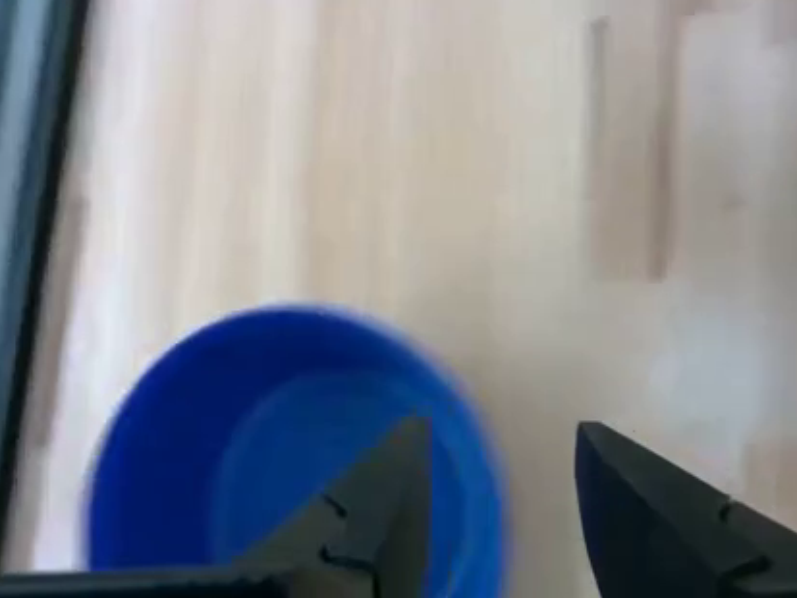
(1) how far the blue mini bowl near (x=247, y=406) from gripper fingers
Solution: Approx. 5.2 inches.
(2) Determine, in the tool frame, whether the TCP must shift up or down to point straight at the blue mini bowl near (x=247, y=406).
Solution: Down.
